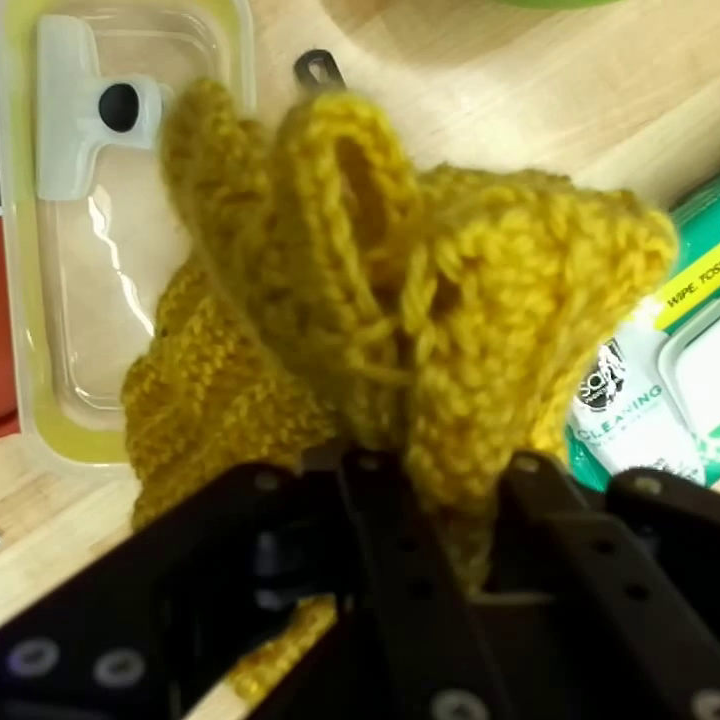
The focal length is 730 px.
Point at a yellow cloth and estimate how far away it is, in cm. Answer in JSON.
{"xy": [394, 303], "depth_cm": 13.4}
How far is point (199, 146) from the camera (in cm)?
15.3
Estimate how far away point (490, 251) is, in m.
0.125
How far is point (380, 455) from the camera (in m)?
0.132
